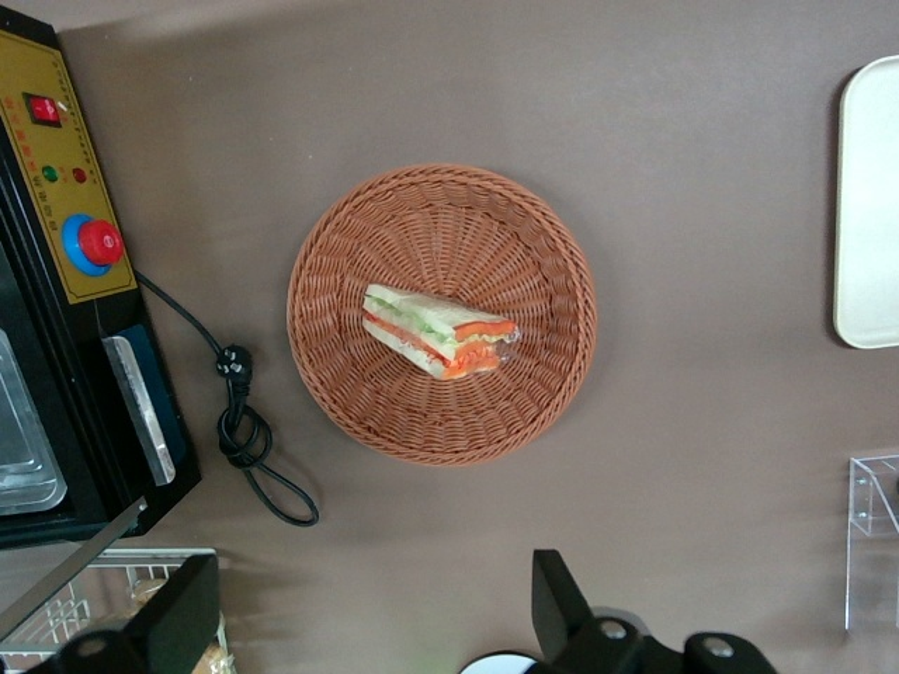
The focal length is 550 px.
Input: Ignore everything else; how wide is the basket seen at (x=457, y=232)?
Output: 29.3 centimeters
